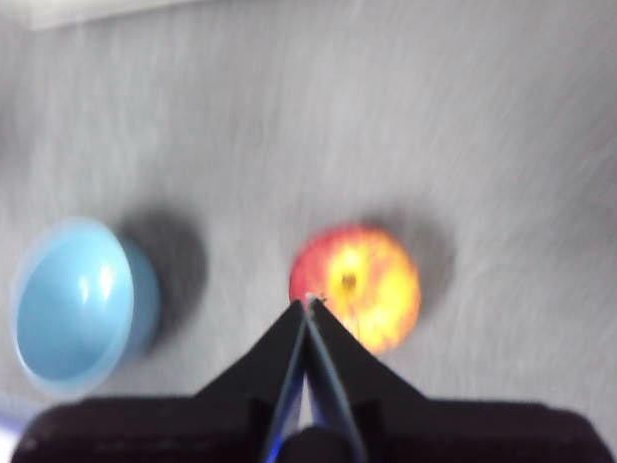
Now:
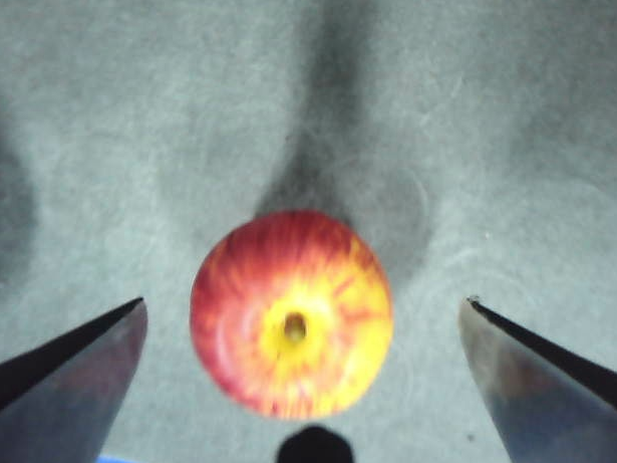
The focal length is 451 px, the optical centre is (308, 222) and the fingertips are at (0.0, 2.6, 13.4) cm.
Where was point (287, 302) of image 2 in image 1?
[341, 263]
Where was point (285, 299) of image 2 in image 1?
[340, 261]
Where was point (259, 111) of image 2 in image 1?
[338, 194]
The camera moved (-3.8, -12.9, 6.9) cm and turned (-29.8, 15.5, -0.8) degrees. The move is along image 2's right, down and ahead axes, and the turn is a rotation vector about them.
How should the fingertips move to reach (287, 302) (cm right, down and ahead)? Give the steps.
Same point in image 1: (341, 263)
Lens distortion: small
Without the rotation = (341, 263) rotated by (29.8, -15.5, 0.8) degrees = (213, 12)
Shift in y = 12 - 302 = -290 px
Pixels from centre = 12 - 222 = -210 px
Depth = (focal length · move down - pixels from centre · move ahead) / shift = (451 · (-12.9) - (-210) · 6.9) / (-290) = (-5817.9 - (-1449)) / (-290) = -4368.9 / (-290) = 15.1 cm
Right of the camera = (x - centre x) · depth / focal length = (287 - 308) · 15.1 / 451 = -0.7 cm
Down from the camera = (y - centre y) · depth / focal length = (302 - 222) · 15.1 / 451 = 2.7 cm
Offset = (right, down, depth) - fingertips = (-0.7, 2.7, 15.1) - (0.0, 2.6, 13.4) = (-0.7, 0.1, 1.7) cm
Between the fingers? no
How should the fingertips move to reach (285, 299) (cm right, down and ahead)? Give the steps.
Same point in image 1: (340, 261)
Lens distortion: small
Without the rotation = (340, 261) rotated by (29.8, -15.5, 0.8) degrees = (212, 9)
Shift in y = 9 - 299 = -290 px
Pixels from centre = 9 - 222 = -213 px
Depth = (focal length · move down - pixels from centre · move ahead) / shift = (451 · (-12.9) - (-213) · 6.9) / (-290) = (-5817.9 - (-1469.7)) / (-290) = -4348.2 / (-290) = 15.0 cm
Right of the camera = (x - centre x) · depth / focal length = (285 - 308) · 15.0 / 451 = -0.8 cm
Down from the camera = (y - centre y) · depth / focal length = (299 - 222) · 15.0 / 451 = 2.6 cm
Offset = (right, down, depth) - fingertips = (-0.8, 2.6, 15.0) - (0.0, 2.6, 13.4) = (-0.8, 0.0, 1.6) cm
Between the fingers? no
